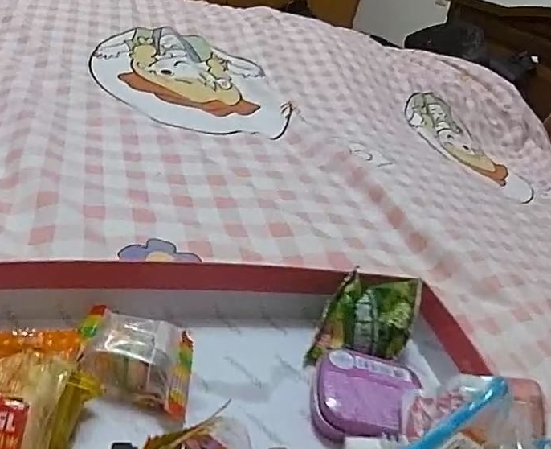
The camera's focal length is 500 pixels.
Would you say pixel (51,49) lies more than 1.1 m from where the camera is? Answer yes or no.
No.
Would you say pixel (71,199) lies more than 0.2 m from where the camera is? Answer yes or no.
Yes.
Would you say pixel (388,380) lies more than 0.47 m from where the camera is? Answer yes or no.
No.
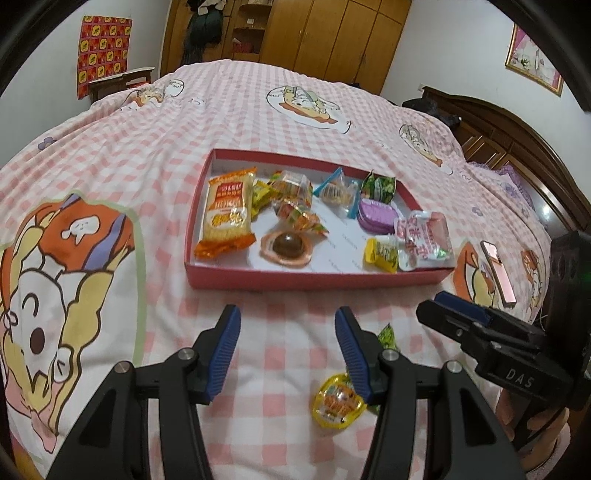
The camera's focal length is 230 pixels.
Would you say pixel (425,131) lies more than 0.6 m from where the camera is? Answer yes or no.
Yes.
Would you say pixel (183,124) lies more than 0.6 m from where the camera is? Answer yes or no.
No.
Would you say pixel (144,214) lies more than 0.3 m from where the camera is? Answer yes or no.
No.
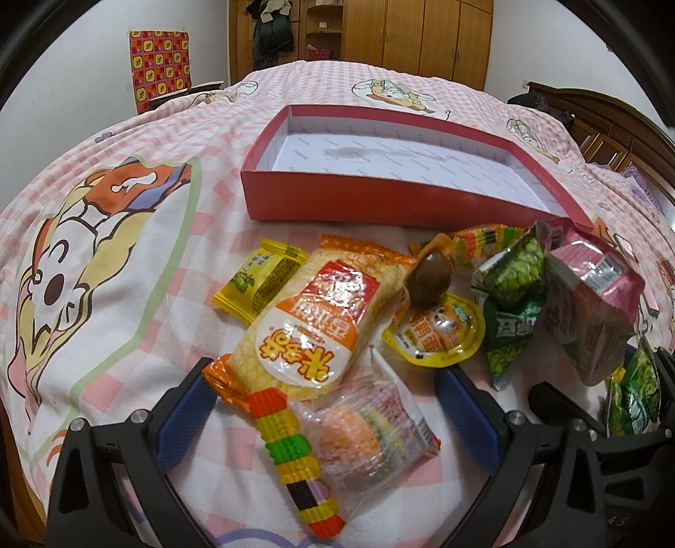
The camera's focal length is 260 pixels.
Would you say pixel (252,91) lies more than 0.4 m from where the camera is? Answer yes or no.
Yes.
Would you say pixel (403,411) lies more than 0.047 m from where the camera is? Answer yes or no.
Yes.
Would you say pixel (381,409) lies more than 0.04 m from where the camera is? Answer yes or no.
Yes.
